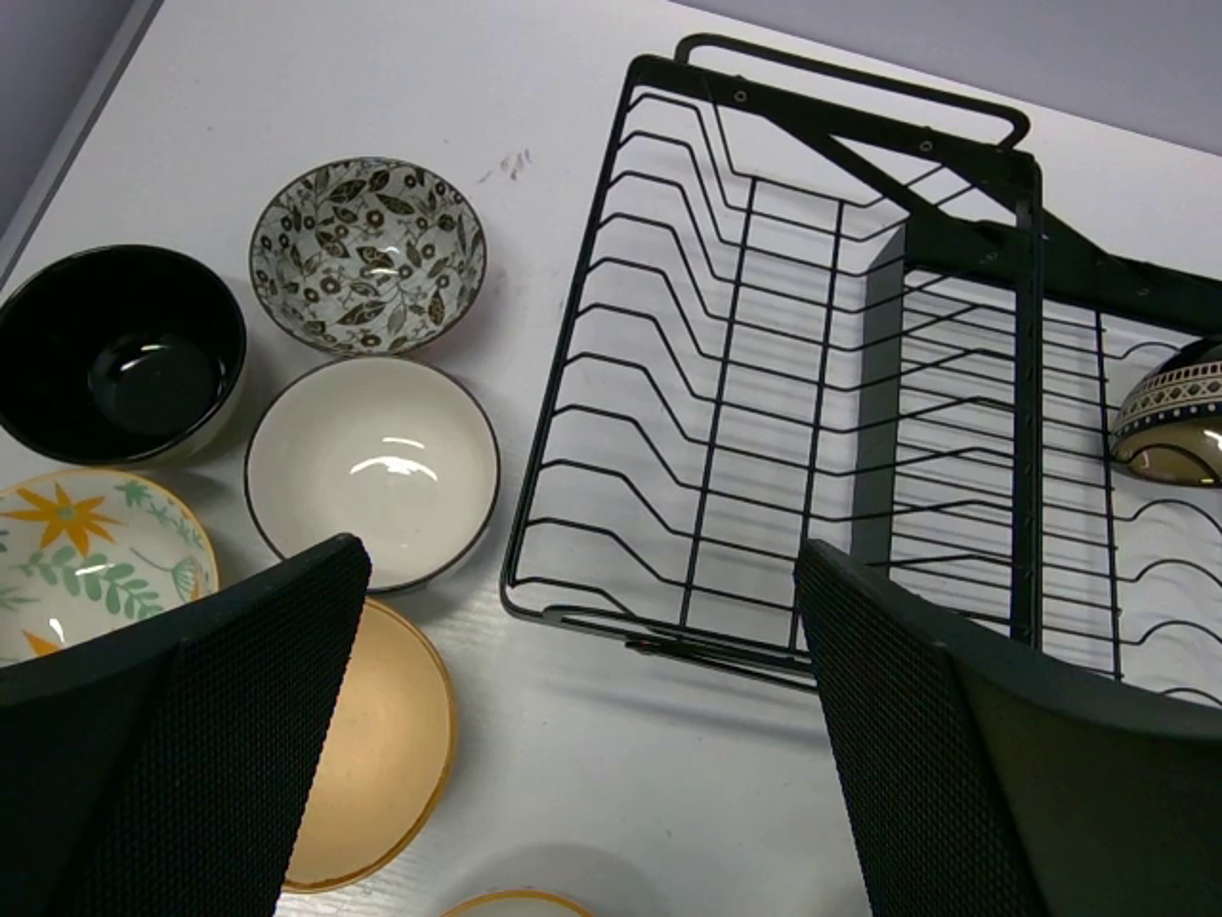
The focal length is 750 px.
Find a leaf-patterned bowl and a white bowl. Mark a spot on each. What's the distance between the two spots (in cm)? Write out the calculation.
Leaf-patterned bowl: at (367, 247), depth ≈ 42.7 cm
White bowl: at (375, 447), depth ≈ 39.7 cm
Offset across the image ≈ 11.6 cm
Depth offset = 42.7 - 39.7 = 3.0 cm
Total distance = sqrt(offset across the image^2 + depth offset^2) = sqrt(11.6^2 + 3.0^2) = 12.0 cm
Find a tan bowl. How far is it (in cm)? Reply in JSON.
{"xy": [388, 753], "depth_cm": 34.8}
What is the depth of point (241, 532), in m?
0.382
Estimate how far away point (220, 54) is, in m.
0.474
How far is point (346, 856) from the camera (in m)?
0.300
